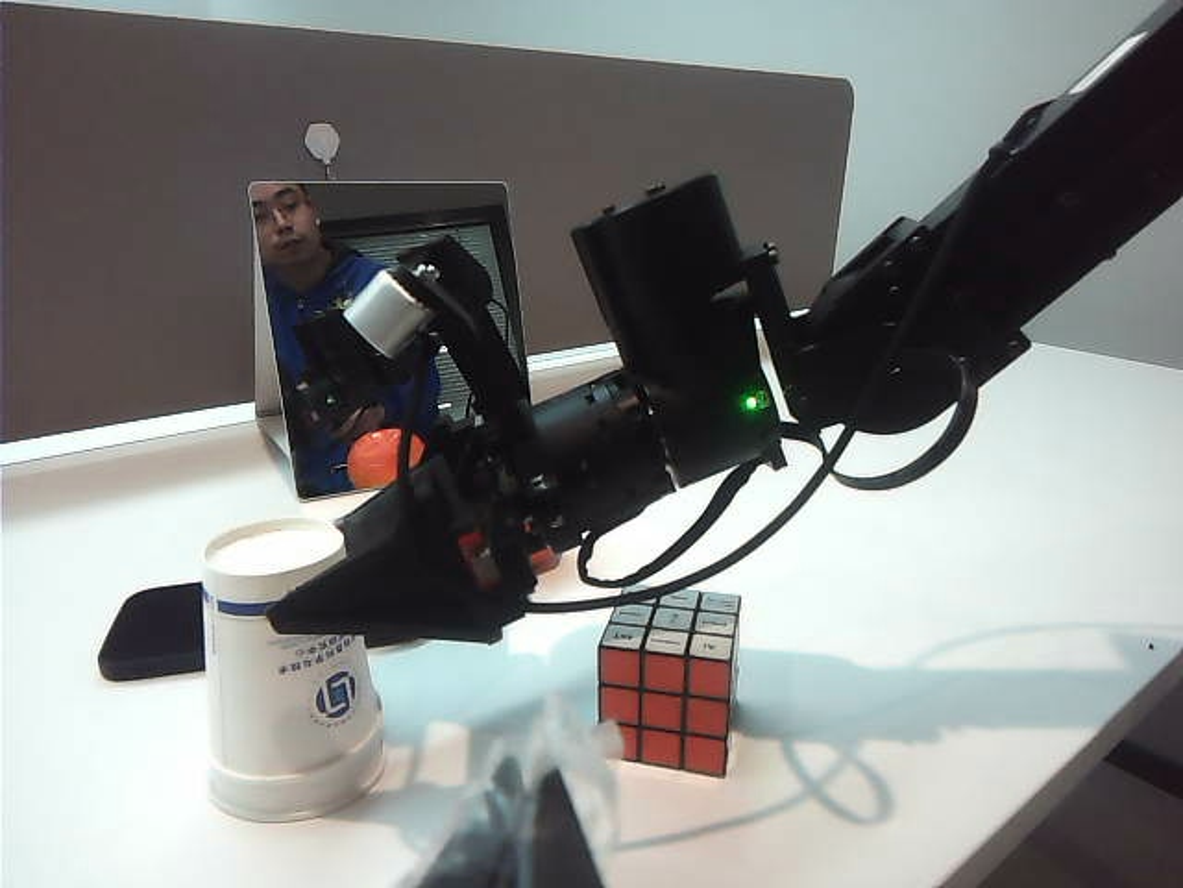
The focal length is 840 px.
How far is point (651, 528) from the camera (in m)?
0.596
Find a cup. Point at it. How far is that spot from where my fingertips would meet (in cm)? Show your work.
Where the fingertips would meet: at (525, 783), depth ≈ 9.5 cm
Cup: at (292, 676), depth ≈ 32.4 cm
Forward = object depth − fingertip depth = 32.4 − 9.5 = 22.9 cm
Right of the fingertips ≈ -11.2 cm
Down from the fingertips ≈ 5.0 cm
Distance = √(forward² + right² + down²) = √(22.9² + (-11.2)² + 5.0²) = 26.0 cm
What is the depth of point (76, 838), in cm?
32.5
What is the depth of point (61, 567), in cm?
52.6
